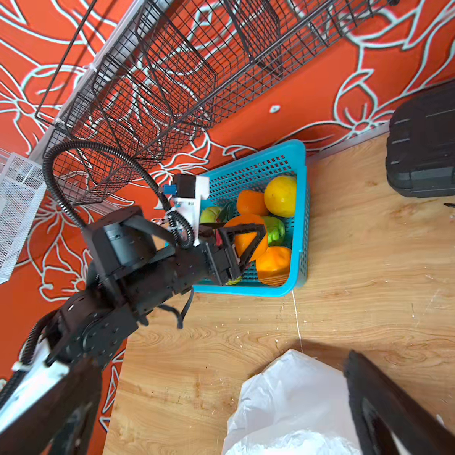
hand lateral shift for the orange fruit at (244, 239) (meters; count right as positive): 0.034
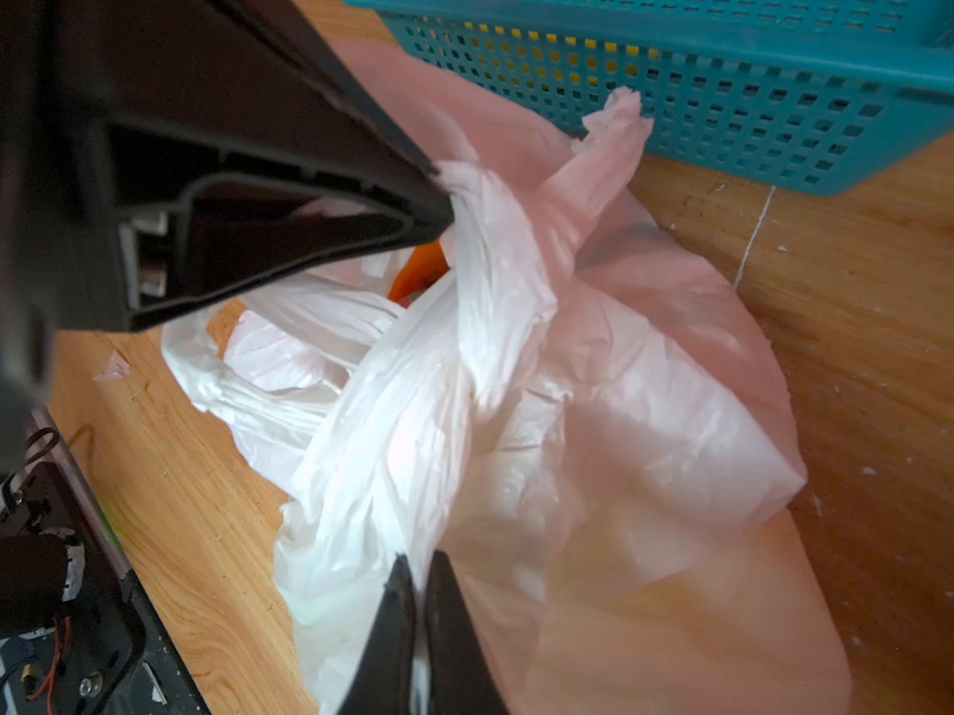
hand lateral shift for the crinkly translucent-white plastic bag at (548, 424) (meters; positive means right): 0.033
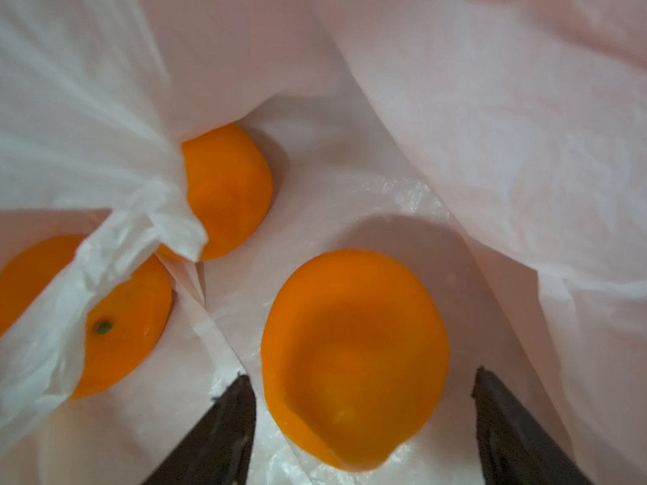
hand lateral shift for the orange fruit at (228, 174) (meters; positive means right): -0.068
